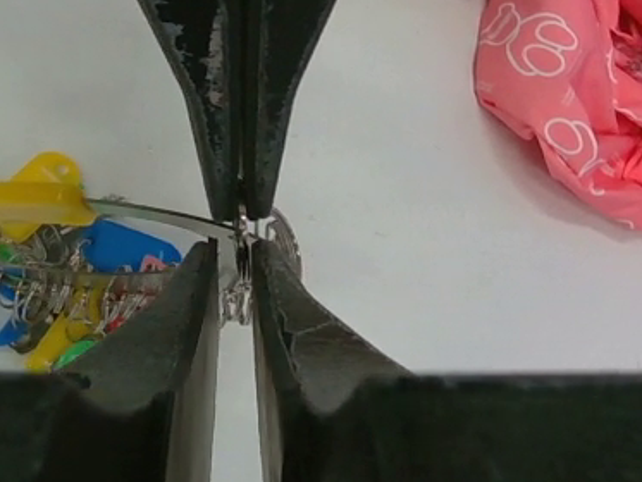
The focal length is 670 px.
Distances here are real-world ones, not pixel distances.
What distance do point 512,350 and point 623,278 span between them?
0.411ft

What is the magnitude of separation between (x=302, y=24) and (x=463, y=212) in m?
0.313

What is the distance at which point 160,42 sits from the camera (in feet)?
0.334

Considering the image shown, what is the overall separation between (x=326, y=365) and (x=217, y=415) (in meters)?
0.228

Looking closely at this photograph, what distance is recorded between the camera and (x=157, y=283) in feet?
0.929

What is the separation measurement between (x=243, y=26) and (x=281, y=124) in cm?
2.2

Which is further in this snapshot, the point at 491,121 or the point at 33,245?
the point at 491,121

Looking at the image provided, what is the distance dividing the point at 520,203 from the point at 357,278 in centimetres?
14.0

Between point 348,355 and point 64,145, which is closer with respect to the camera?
point 348,355

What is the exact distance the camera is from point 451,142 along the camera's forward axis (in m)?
0.409

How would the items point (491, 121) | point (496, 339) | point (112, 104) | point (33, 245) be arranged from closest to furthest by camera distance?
point (33, 245) → point (112, 104) → point (496, 339) → point (491, 121)

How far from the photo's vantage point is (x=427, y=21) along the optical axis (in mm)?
416

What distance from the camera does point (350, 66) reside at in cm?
37.4

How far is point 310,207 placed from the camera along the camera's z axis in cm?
34.3

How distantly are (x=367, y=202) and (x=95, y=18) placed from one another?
168 millimetres

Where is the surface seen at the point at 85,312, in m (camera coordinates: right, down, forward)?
(-0.095, 0.029, 0.264)

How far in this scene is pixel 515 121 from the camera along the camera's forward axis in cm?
40.7

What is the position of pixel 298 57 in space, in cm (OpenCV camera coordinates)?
(-0.4, -3.0, 10.9)

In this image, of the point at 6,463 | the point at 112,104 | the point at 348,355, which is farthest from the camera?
the point at 112,104

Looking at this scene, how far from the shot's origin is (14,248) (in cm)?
25.1

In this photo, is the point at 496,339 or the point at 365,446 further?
the point at 496,339

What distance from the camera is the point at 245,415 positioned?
0.305m

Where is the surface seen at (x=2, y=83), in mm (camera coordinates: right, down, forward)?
(-133, -65, 263)
